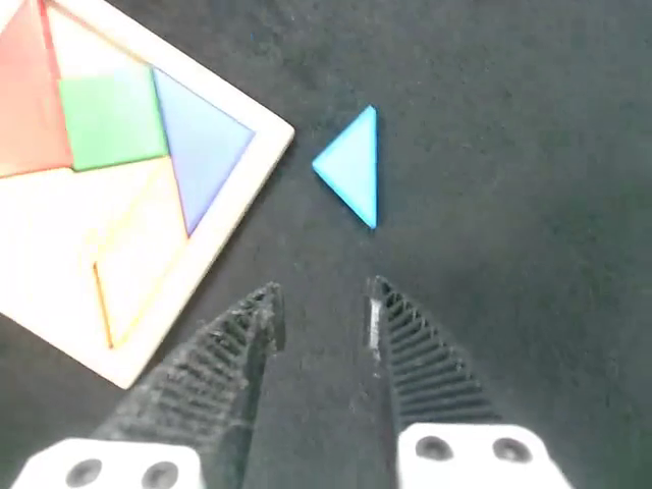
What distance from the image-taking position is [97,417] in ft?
0.602

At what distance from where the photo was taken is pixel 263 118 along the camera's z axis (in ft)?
0.607

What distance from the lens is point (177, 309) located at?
0.182 meters

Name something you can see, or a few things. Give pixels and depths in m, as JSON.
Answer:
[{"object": "black cloth", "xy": [509, 153], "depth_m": 0.199}, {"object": "small blue triangle", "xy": [351, 167], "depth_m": 0.186}, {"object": "square wooden tray", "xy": [267, 143], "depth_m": 0.185}]

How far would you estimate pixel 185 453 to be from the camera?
0.241 ft

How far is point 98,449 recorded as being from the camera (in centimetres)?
7.5

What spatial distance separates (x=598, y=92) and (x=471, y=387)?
0.567 feet

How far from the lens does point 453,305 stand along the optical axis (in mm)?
196

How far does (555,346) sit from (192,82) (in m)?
0.187

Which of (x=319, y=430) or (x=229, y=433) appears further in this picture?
(x=319, y=430)

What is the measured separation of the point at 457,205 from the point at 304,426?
112 mm

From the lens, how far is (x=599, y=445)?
0.199 metres

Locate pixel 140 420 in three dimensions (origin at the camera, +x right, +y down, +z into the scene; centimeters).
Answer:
(-3.2, 3.2, 8.3)

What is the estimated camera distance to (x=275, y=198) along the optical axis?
191 mm

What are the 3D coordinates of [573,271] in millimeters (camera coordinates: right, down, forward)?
(109, 14, 200)

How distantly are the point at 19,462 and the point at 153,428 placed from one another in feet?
0.468

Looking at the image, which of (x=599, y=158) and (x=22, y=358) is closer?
(x=22, y=358)

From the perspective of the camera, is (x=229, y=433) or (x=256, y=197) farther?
(x=256, y=197)
